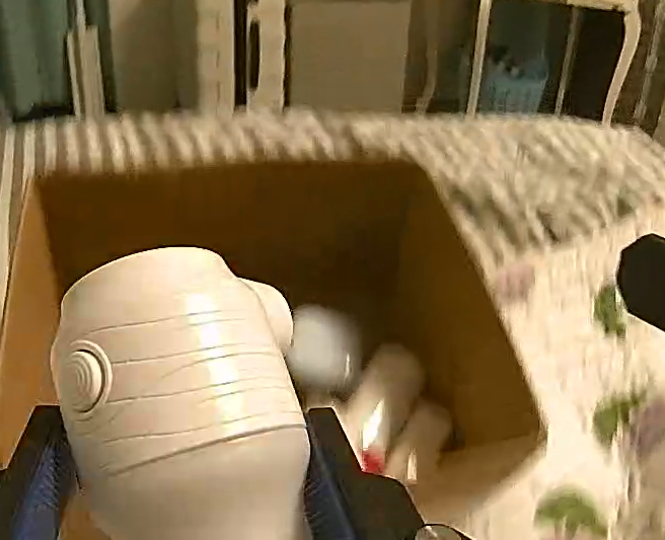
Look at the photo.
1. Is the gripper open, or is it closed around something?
It's closed around a white object.
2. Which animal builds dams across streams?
The beaver.
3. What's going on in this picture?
A gripper is holding a rounded white object with curved grooves over an open cardboard box that has a few other items inside, resting on a patterned cloth.
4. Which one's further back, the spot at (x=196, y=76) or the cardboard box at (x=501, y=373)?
It would be the spot at (x=196, y=76).
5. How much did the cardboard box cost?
The photo can't tell me that.
